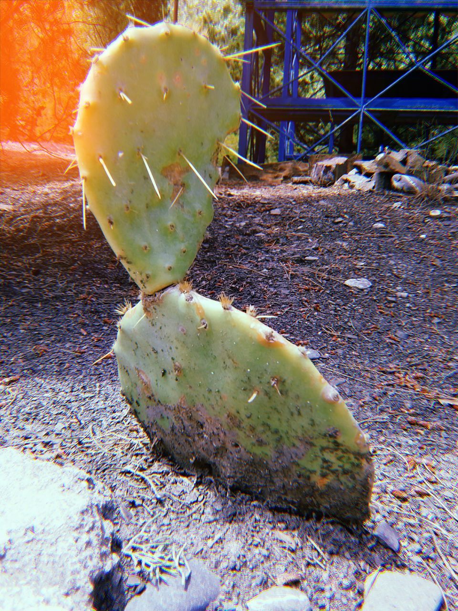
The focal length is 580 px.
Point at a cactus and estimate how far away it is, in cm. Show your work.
Pixel: (179, 327)
Edge pixels: (113, 41), (293, 507)
Size in pixels = √((293 - 113)² + (507 - 41)²) = 500 px
True size ≈ 44.6 cm
Depth = focal length · true size / size in pixels = 580 · 44.6 / 500 = 51.7 cm
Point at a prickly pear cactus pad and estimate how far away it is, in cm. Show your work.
Pixel: (155, 146)
Edge pixels: (146, 290), (162, 23)
Size in pixels = √((162 - 146)² + (290 - 23)²) = 267 px
True size ≈ 24.0 cm
Depth = focal length · true size / size in pixels = 580 · 24.0 / 267 = 52.1 cm
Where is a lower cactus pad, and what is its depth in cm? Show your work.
Pixel: (242, 405)
Edge pixels: (125, 314), (369, 500)
Size in pixels = √((369 - 125)² + (500 - 314)²) = 307 px
True size ≈ 27.2 cm
Depth = focal length · true size / size in pixels = 580 · 27.2 / 307 = 51.4 cm
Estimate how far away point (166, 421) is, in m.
0.587
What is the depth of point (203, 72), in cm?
52.4
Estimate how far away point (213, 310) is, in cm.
50.2
